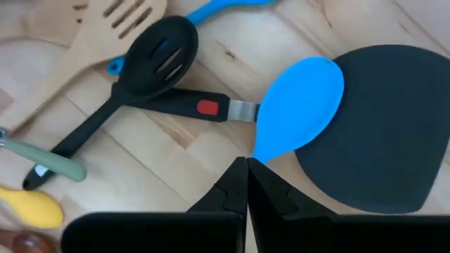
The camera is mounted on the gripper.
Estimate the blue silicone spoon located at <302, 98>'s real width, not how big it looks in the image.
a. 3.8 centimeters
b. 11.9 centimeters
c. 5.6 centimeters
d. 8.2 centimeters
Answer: c
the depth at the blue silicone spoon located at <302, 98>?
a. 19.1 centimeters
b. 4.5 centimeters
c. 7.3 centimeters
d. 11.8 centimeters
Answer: a
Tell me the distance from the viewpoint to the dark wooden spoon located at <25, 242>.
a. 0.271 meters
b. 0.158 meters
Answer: a
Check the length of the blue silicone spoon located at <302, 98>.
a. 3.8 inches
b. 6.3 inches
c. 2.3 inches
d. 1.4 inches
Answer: a
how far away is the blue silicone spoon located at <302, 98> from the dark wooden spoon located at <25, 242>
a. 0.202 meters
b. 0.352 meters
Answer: b
